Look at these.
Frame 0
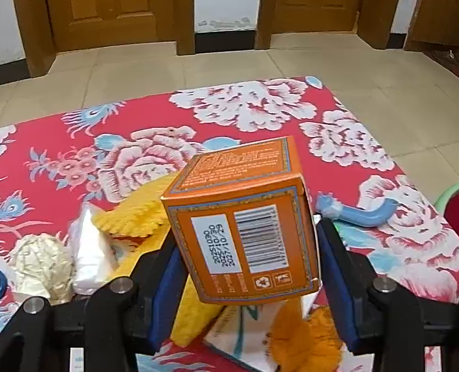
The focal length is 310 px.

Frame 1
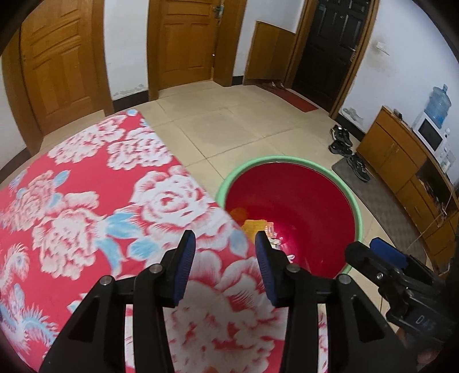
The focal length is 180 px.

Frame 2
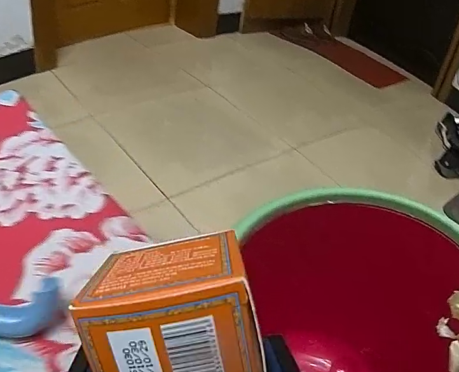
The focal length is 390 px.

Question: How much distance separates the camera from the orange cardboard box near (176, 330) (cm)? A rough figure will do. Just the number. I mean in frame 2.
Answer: 8

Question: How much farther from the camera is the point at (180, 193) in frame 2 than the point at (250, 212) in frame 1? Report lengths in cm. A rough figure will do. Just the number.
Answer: 65

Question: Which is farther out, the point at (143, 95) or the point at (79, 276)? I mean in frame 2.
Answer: point at (143, 95)

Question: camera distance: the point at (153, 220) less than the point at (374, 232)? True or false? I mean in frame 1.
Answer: true

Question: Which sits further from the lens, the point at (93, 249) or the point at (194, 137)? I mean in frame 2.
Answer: point at (194, 137)

